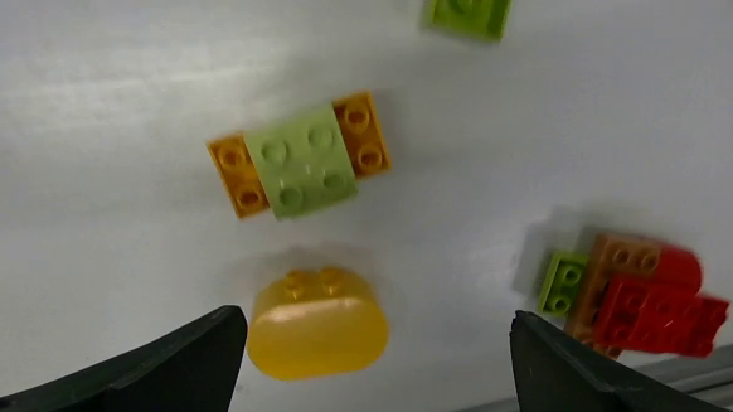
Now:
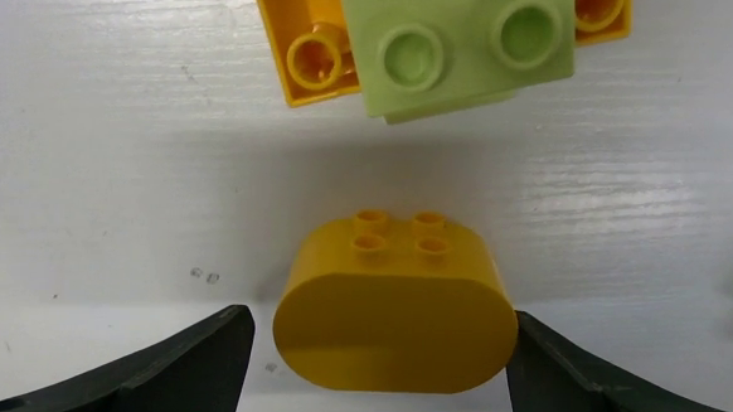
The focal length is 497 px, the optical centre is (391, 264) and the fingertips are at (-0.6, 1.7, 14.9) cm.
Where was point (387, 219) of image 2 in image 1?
[303, 274]
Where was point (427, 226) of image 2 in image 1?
[327, 273]
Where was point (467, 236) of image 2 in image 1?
[351, 274]
